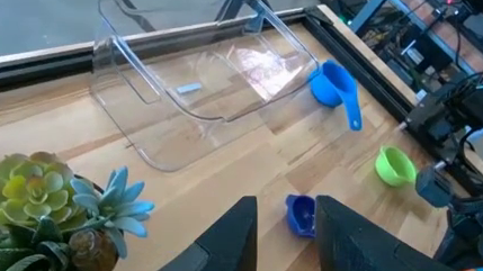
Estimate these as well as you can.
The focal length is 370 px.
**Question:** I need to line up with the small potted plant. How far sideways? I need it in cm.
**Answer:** 14 centimetres left

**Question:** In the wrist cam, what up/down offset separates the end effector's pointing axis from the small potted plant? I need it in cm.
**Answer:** 6 centimetres down

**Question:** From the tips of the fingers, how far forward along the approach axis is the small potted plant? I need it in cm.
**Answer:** about 9 centimetres

